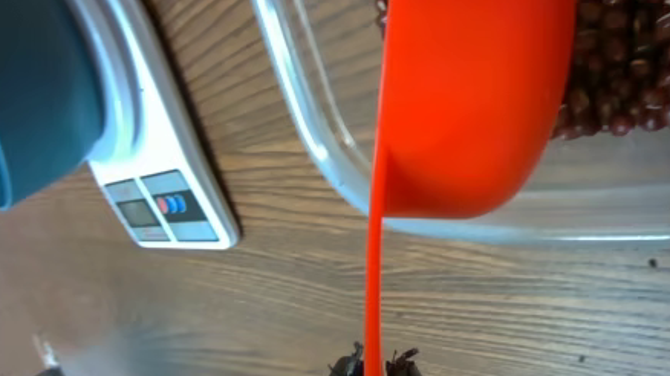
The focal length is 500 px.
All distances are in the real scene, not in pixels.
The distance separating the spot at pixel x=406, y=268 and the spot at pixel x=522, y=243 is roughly 70 millimeters.
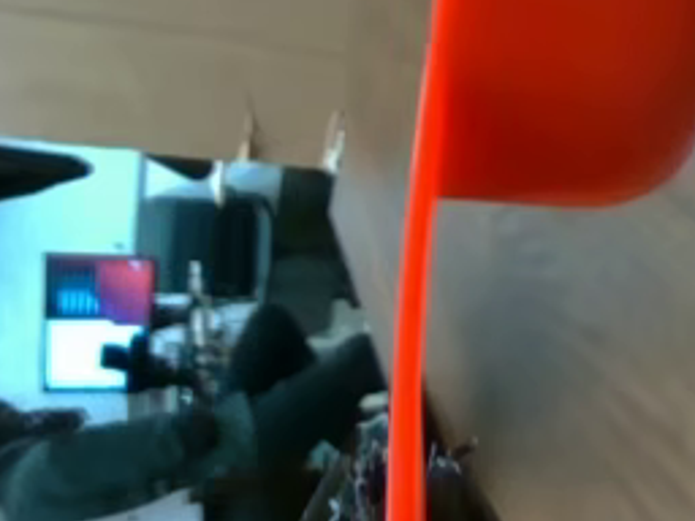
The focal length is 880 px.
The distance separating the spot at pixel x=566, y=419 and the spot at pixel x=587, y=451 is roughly 25 millimeters.
